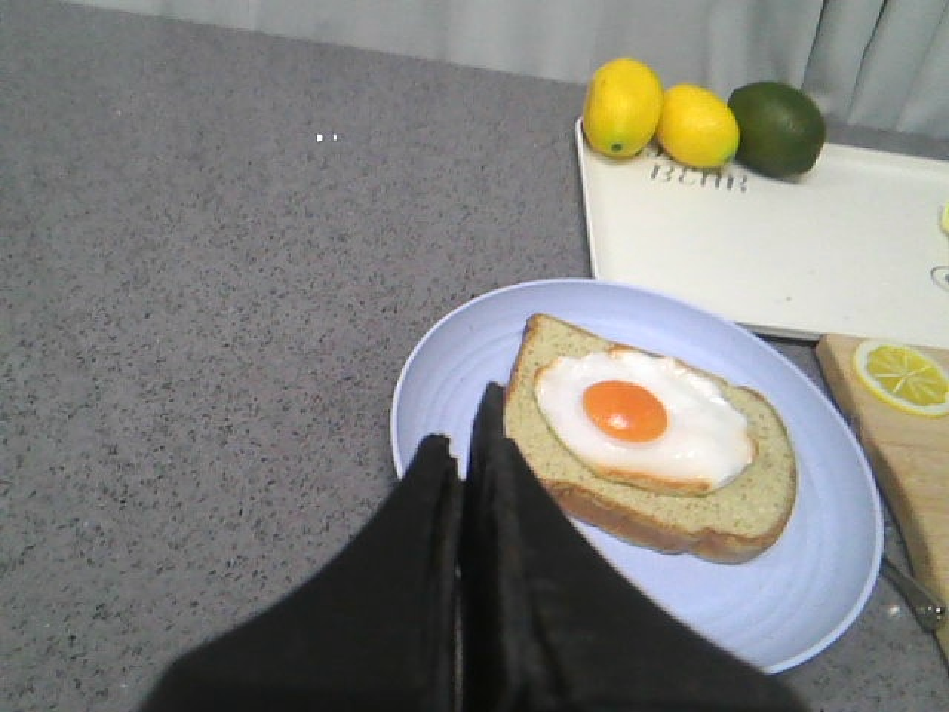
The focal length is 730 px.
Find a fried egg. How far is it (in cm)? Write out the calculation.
Pixel: (650, 423)
Edge pixels: (536, 396), (752, 443)
Size in pixels = sqrt((752 - 536)^2 + (443 - 396)^2) = 221 px
Physical size ≈ 10.3 cm
Depth = focal length * physical size / size in pixels = 730 * 10.3 / 221 = 34.0 cm
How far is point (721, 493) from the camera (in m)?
0.333
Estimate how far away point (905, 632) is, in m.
0.320
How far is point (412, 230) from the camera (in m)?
0.493
